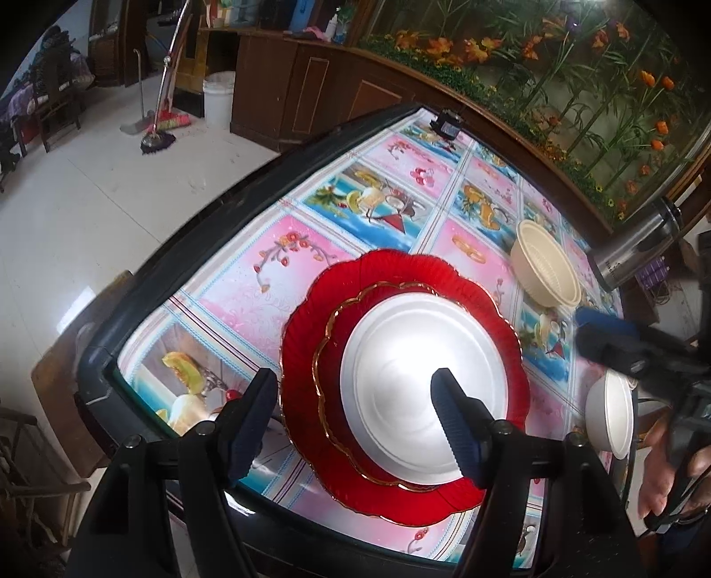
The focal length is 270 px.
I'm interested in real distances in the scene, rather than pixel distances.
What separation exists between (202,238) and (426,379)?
0.741 feet

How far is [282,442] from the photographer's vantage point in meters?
0.163

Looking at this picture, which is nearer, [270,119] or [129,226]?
[129,226]

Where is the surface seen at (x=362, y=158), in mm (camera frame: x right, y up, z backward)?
(11, 202, -355)

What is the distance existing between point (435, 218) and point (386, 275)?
0.554 ft

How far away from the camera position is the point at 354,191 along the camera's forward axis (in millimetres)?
313

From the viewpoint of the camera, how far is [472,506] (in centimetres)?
13.3

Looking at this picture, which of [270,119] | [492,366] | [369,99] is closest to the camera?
[492,366]

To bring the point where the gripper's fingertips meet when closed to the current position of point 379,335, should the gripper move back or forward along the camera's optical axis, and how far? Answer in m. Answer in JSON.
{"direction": "forward", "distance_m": 0.051}

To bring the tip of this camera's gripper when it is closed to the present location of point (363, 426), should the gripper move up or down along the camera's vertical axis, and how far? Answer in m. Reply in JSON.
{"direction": "down", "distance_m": 0.038}

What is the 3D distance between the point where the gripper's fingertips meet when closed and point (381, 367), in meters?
0.057

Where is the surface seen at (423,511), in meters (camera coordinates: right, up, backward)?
(0.043, -0.132, -0.129)

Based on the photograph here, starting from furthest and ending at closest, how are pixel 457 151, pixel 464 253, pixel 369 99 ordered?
pixel 369 99 > pixel 457 151 > pixel 464 253

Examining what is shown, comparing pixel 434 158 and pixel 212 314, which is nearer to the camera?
pixel 212 314

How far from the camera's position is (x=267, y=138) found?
1397mm

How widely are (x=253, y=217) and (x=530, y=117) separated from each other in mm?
1404

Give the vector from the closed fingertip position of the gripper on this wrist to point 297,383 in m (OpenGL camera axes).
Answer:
(-0.033, -0.015, -0.023)

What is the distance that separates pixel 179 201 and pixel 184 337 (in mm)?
1297

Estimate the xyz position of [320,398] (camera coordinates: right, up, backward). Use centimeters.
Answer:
(-2.2, -6.1, -16.1)

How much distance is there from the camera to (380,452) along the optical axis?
0.462ft

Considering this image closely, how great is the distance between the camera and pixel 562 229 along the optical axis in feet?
1.704

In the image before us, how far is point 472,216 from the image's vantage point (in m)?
0.372

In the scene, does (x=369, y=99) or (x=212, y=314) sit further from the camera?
(x=369, y=99)

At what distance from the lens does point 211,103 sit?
126.8 centimetres

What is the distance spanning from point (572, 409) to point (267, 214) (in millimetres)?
458

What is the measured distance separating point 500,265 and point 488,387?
221mm

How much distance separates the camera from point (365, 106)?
1180 millimetres
